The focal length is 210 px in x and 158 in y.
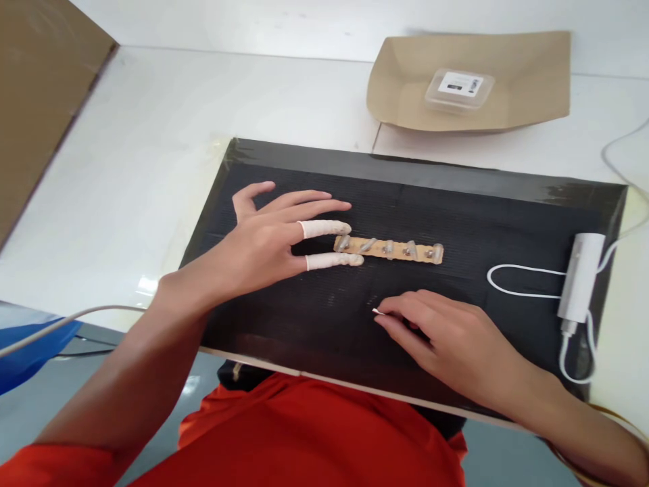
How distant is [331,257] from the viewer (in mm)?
196

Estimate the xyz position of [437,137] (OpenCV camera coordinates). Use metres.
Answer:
(0.130, -0.161, 0.225)

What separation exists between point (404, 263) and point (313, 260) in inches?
3.88

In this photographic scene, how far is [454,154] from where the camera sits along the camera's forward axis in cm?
22.0

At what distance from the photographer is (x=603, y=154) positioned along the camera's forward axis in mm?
184

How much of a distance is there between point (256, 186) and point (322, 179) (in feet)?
0.281

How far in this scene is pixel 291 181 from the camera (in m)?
0.257

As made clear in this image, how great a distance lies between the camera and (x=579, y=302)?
0.546 feet

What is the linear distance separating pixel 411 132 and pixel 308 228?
0.200 meters

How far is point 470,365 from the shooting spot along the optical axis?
0.440 ft

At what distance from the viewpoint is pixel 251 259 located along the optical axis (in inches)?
6.35

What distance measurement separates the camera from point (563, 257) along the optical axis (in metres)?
0.186

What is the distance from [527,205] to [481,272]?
107 millimetres

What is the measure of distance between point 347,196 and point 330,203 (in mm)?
53

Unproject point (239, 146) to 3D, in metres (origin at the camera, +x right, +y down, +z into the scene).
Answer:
(-0.105, -0.161, 0.277)

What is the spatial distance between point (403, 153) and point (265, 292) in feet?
0.864

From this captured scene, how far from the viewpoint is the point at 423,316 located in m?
0.152

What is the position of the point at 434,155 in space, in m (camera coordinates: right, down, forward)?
(0.125, -0.132, 0.224)
